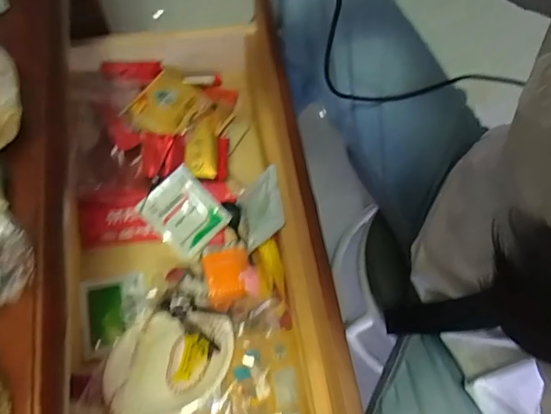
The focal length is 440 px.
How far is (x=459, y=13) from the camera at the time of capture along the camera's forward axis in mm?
477

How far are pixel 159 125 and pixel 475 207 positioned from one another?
370 mm

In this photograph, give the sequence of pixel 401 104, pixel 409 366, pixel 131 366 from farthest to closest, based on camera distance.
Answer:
pixel 401 104 > pixel 409 366 > pixel 131 366

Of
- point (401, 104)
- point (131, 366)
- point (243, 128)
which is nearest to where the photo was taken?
point (131, 366)

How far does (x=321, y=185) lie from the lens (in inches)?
30.22

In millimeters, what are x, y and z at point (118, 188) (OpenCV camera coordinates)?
(-192, -22, 544)

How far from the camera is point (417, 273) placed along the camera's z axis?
18.07 inches

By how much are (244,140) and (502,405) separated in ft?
1.329

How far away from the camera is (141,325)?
0.461 metres

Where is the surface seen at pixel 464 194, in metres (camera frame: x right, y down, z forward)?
(0.190, -0.012, 0.446)

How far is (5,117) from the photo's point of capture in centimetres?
29.3

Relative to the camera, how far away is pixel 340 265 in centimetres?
77.3

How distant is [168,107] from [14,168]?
0.867ft

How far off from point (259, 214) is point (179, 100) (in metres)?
0.187

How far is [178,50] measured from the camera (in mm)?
578

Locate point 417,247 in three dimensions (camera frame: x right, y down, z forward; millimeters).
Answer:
(152, 43, 474)

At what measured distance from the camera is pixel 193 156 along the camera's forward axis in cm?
52.6

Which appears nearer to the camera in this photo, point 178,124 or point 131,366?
point 131,366

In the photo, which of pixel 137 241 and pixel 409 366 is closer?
pixel 409 366

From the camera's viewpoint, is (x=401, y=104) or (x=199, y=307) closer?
(x=199, y=307)

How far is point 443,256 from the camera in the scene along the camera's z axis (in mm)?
427

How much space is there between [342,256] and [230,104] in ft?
1.100

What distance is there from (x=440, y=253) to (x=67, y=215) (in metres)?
0.399
